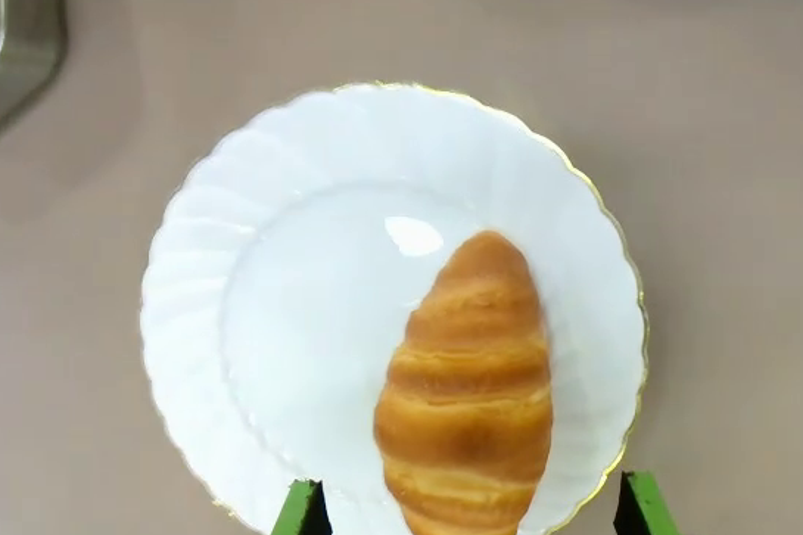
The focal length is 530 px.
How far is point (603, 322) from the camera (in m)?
0.198
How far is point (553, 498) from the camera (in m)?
0.223
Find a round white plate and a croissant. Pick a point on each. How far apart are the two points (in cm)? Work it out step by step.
Round white plate: pixel (307, 236), depth ≈ 20.3 cm
Croissant: pixel (464, 406), depth ≈ 18.1 cm
Offset in the image plane ≈ 8.8 cm
Depth offset = 20.3 - 18.1 = 2.2 cm
Straight-line distance = sqrt(offset in the image plane^2 + depth offset^2) = sqrt(8.8^2 + 2.2^2) = 9.1 cm
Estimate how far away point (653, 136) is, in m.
0.183
